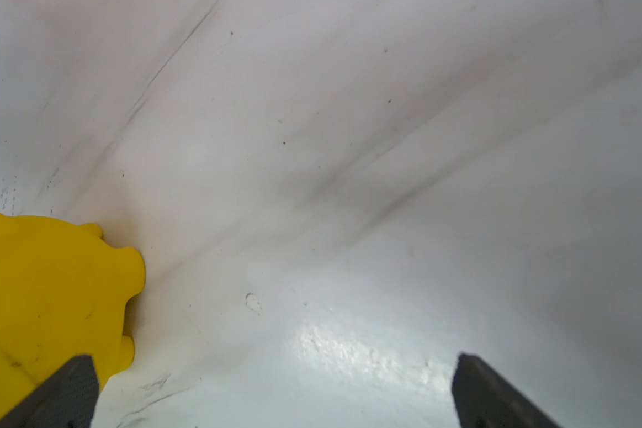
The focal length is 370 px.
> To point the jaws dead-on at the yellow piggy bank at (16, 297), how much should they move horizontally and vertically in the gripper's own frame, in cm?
Shift 12 centimetres left and 4 centimetres down.
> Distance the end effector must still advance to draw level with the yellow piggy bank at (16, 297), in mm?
Estimated 65 millimetres.
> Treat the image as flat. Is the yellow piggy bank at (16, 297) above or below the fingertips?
The yellow piggy bank at (16, 297) appears above the fingertips in the image.
